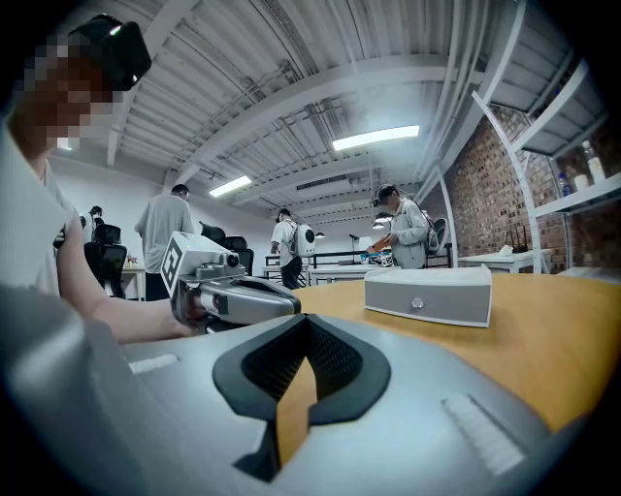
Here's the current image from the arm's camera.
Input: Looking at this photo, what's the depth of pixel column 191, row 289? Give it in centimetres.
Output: 14.0 cm.
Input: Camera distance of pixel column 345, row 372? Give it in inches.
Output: 2.7 in.
